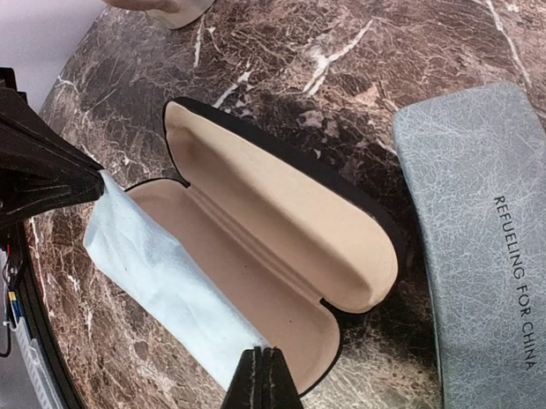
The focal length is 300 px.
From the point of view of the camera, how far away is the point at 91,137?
11.39 inches

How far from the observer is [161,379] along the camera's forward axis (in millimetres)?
181

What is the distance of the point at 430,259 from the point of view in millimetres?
100

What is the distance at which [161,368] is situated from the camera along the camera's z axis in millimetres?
183

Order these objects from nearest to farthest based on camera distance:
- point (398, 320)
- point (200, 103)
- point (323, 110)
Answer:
1. point (398, 320)
2. point (200, 103)
3. point (323, 110)

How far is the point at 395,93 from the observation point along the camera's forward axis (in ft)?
0.500

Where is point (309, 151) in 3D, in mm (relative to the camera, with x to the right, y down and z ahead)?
(21, -30, 169)

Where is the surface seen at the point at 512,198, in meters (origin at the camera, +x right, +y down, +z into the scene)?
(0.089, -0.002, 0.088)

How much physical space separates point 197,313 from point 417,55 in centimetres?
17.9

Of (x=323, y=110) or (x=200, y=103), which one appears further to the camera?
(x=323, y=110)

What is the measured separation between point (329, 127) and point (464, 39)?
104 millimetres

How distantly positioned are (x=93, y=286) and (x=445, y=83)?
31.0 cm

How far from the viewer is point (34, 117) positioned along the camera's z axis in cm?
11.5

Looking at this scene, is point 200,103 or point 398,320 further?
point 200,103

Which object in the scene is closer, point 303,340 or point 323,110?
point 303,340

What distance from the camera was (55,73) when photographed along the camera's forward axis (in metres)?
0.426

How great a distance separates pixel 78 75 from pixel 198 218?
1.218 feet

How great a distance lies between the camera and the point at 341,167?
0.159 m

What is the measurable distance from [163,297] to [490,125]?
0.513 ft

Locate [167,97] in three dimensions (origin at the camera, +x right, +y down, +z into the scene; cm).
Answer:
(-9.0, -9.2, 23.8)

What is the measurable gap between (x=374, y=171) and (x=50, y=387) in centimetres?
40.1

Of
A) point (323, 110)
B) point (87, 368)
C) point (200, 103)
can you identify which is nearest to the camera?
point (200, 103)

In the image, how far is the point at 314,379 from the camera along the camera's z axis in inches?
4.61
